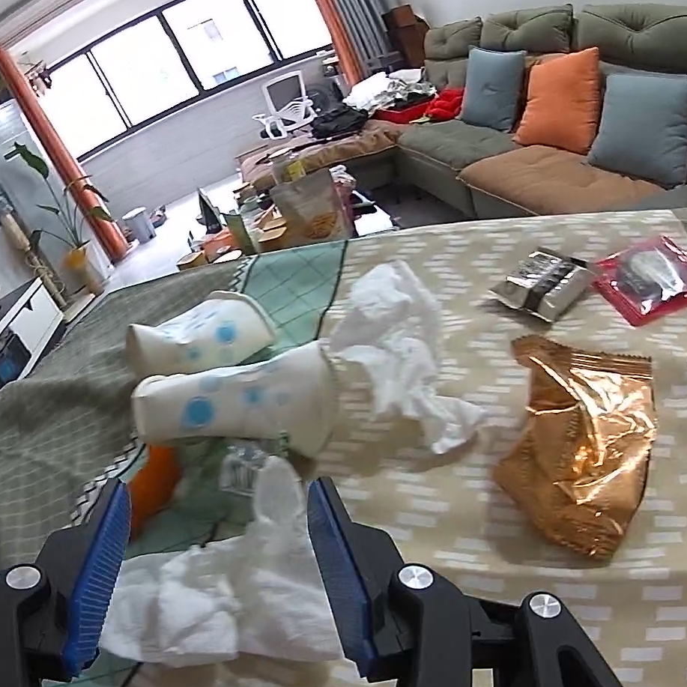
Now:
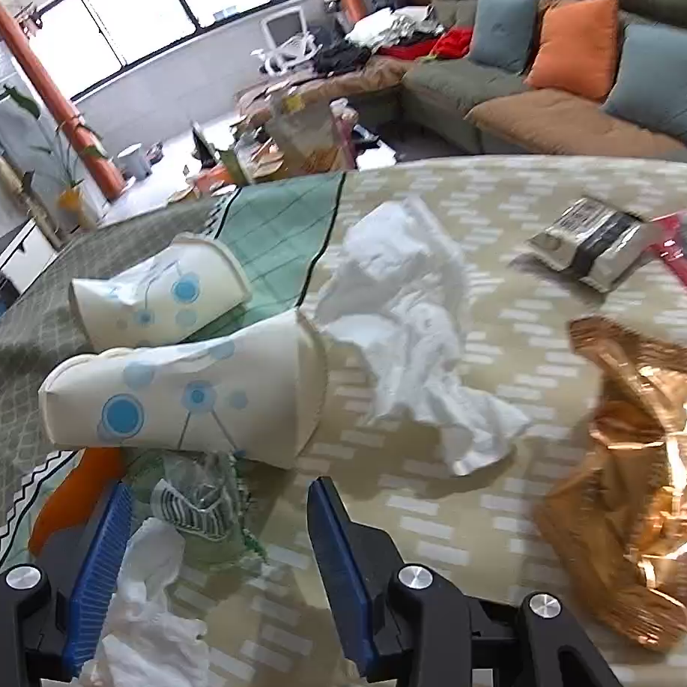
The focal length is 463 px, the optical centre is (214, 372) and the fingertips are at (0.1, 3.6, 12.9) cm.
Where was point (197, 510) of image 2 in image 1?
[254, 476]
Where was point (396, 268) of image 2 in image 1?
[387, 312]
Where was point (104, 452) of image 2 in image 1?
[164, 452]
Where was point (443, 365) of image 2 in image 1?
[423, 379]
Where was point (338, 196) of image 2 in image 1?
[341, 261]
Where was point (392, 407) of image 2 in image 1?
[387, 406]
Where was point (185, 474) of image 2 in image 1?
[244, 452]
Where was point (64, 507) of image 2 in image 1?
[145, 491]
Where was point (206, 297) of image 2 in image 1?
[242, 339]
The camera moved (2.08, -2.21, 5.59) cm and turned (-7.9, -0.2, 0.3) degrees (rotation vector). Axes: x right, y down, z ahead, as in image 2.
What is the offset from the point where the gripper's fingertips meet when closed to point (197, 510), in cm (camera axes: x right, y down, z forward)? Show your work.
In image 1: (254, 476)
Lens distortion: small
Corrected for the turn = (254, 476) rotated by (7.9, 0.2, -0.3) degrees = (255, 410)
Disparity in y = 410 - 510 = -100 px
Pixels from centre = 410 - 372 = 38 px
Depth = (focal length * move down - pixels from centre * move ahead) / disparity = (463 * (-2.21) - 38 * 5.59) / (-100) = (-1023.23 - 212.42) / (-100) = -1235.65 / (-100) = 12.4 cm
Right of the camera = (x - centre x) * depth / focal length = (197 - 214) * 12.4 / 463 = -0.5 cm
Down from the camera = (y - centre y) * depth / focal length = (510 - 372) * 12.4 / 463 = 3.7 cm
Offset = (right, down, depth) - fingertips = (-0.5, 3.7, 12.4) - (0.1, 3.6, 12.9) = (-0.6, 0.1, -0.5) cm
Is that point where the fingertips would close? yes
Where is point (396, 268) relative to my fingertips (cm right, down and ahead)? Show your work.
In image 1: (387, 312)
Lens distortion: too large to triangulate
Depth ~ 15.0 cm
Right of the camera ~ 6.4 cm
Down from the camera ~ -3.7 cm
Offset = (right, down, depth) - fingertips = (6.4, -3.7, 15.0) - (0.1, 3.6, 12.9) = (6.3, -7.3, 2.1) cm
Is that point where the fingertips would close? no
